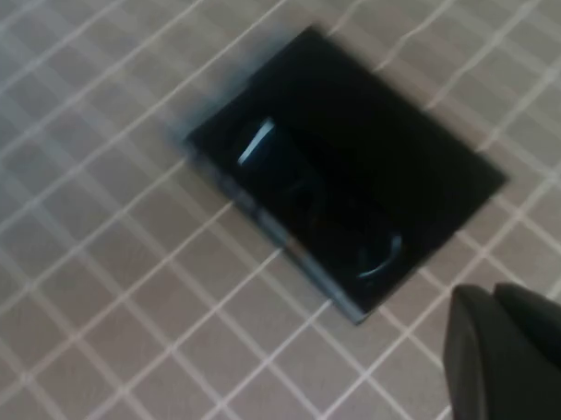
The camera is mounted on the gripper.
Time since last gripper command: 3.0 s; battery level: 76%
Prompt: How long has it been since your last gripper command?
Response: 3.0 s

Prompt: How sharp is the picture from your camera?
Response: It is rather blurry, with soft edges throughout.

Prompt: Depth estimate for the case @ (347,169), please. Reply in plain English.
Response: It's roughly 36.0cm from the lens.

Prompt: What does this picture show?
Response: It shows a black, box-like object lying on a grey tiled surface, with part of a dark gripper at the edge of the view.

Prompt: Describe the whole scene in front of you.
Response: A dark, boxy object with a rounded, glossy shape on it sits at an angle on a greyish tiled surface with pale grid lines. Part of a dark gripper shows at the lower right. Nothing else stands out on the surface.

